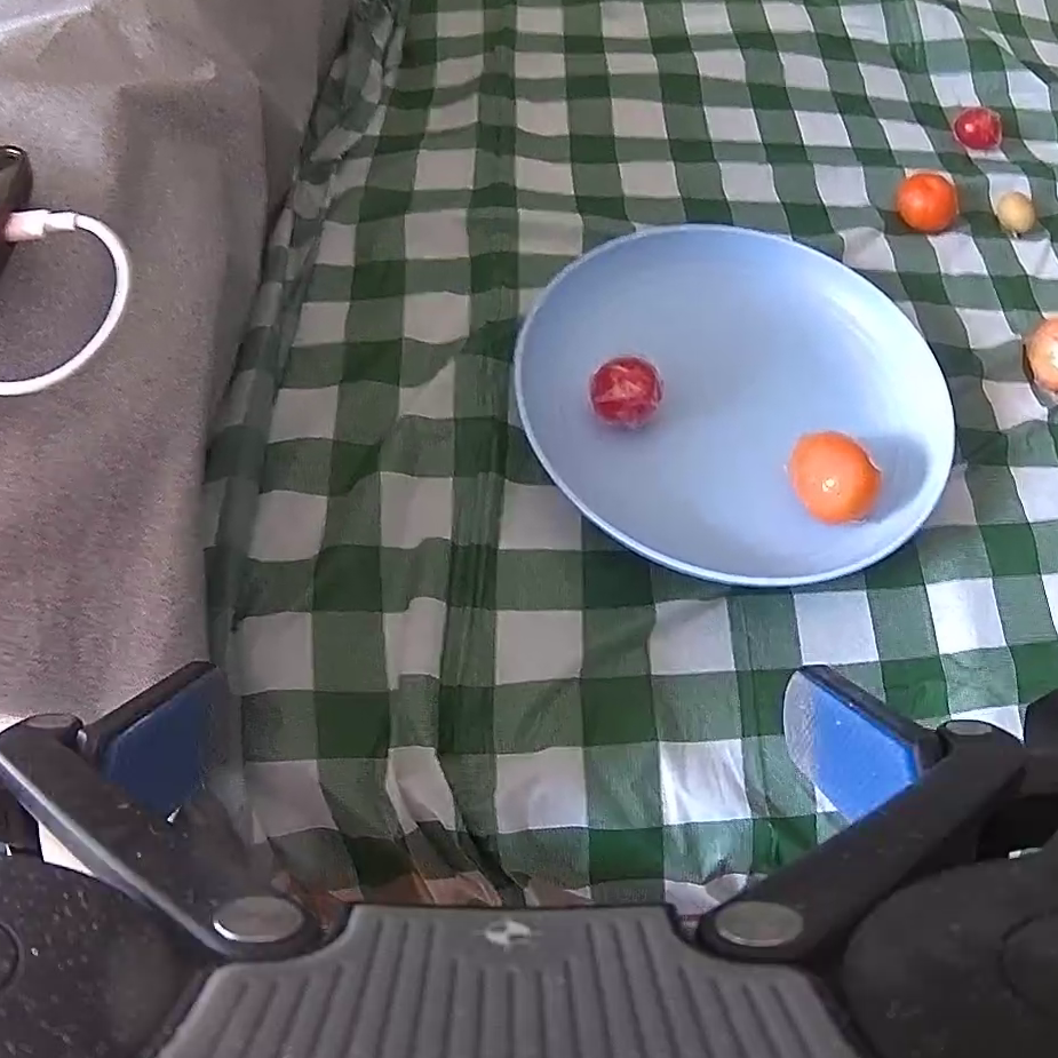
Would the light blue plate near x=770, y=340 fit inside a box that only just holds the red fruit near x=625, y=391?
Answer: no
If a gripper carried one of them right in front of its camera, which would leave less of the scene visible, the red fruit near x=625, y=391 or the light blue plate near x=770, y=340?
Answer: the light blue plate
Suppose another picture is butted against this photo's left edge. Is the light blue plate near x=770, y=340 nearer that shared border than the opposite edge?
Answer: no
